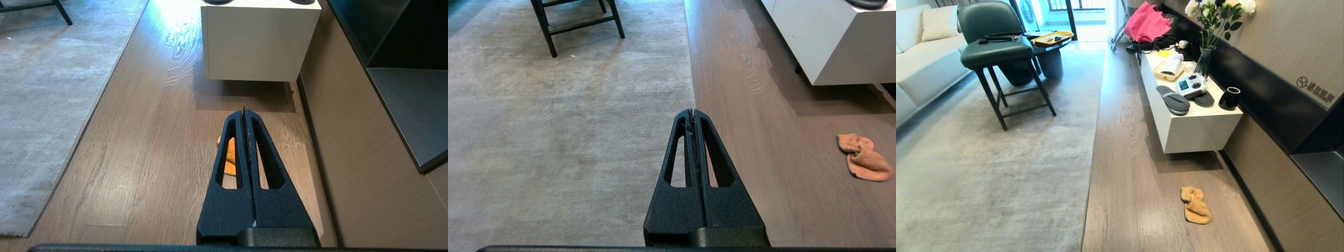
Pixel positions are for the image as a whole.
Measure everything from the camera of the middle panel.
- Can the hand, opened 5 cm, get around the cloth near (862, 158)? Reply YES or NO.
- NO
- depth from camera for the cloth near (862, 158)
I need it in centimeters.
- The depth is 79.1 cm.
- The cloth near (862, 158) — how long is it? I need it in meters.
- My estimate is 0.196 m.
